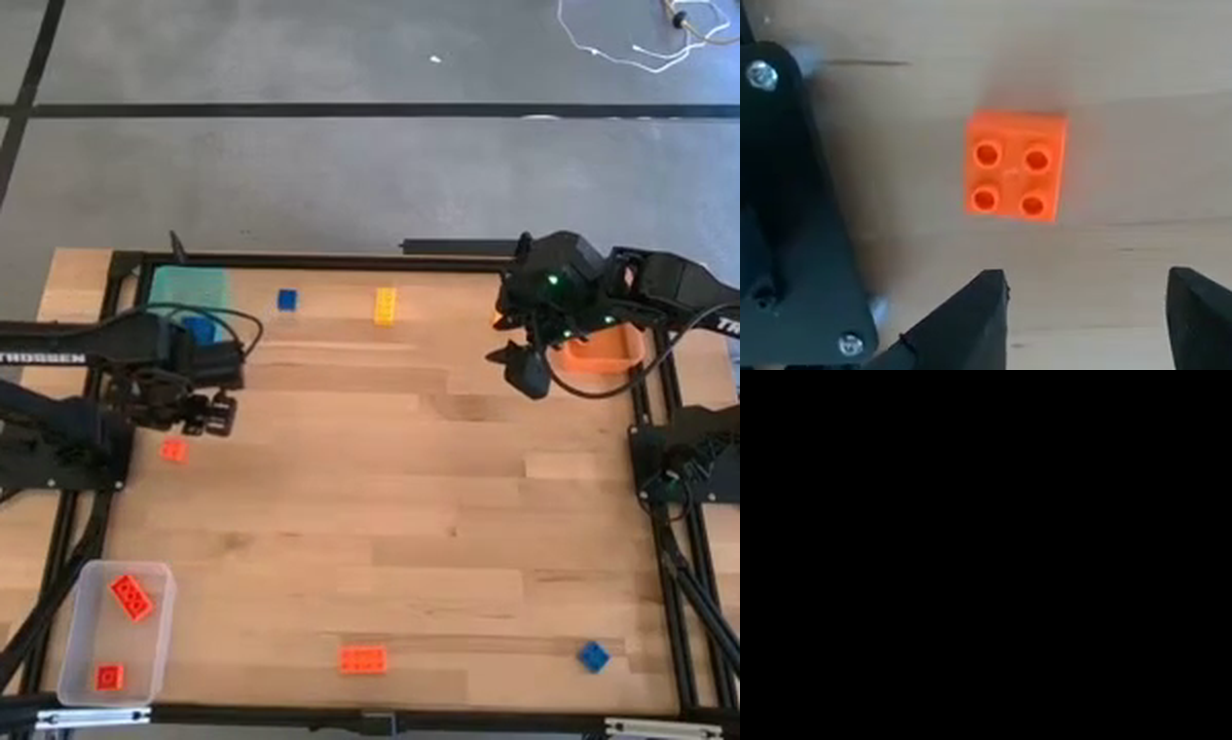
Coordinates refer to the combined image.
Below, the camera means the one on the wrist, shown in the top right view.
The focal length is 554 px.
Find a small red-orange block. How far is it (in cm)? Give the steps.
Position in the image: (1020, 164)
Edge pixels: (1012, 218), (1017, 112)
Size in the image = √((1017 - 1012)² + (218 - 112)²) = 106 px
Physical size ≈ 3.6 cm
Depth = focal length · physical size / size in the image = 554 · 3.6 / 106 = 18.8 cm
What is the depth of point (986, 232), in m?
0.218
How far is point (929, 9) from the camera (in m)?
0.182
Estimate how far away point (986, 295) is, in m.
0.089
